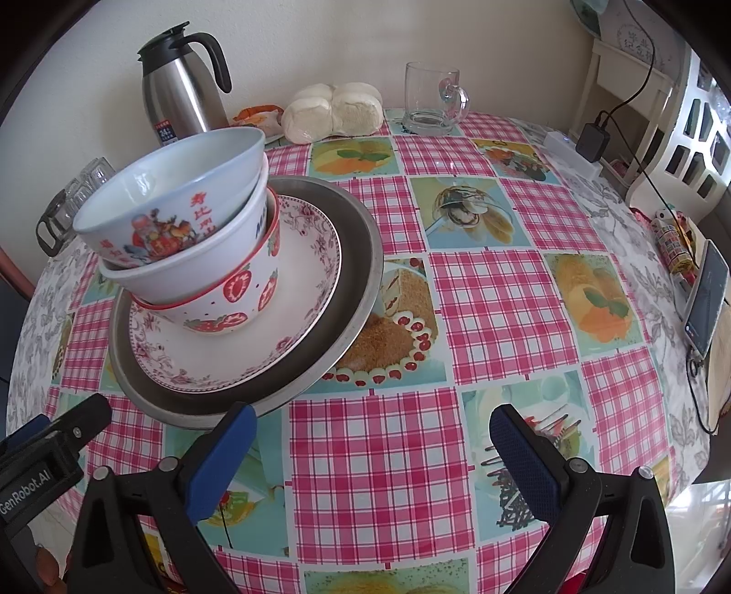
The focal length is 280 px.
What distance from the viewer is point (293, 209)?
21.7 centimetres

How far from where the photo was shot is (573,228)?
26.6 cm

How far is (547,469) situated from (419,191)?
0.30 meters

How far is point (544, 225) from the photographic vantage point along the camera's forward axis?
0.27 metres

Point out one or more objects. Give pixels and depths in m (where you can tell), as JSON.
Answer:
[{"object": "tray", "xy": [361, 269], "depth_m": 0.176}, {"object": "glass mug", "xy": [431, 98]}]

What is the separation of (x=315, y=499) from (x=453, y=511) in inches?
3.72

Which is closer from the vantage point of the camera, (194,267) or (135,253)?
(135,253)

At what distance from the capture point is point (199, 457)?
2.58 inches

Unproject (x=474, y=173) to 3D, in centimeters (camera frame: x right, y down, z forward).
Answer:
(13.2, -18.8, 30.4)

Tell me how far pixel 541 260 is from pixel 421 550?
277 mm

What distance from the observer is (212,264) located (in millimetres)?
112

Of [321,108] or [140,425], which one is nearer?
[140,425]

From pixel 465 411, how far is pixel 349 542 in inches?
4.87

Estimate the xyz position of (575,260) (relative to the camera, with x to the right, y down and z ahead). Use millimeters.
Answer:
(224, -67, 242)

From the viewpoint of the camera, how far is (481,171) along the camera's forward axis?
0.31 meters

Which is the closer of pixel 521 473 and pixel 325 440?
pixel 521 473

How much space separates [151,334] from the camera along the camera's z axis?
169mm

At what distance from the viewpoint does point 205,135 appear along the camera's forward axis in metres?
0.13
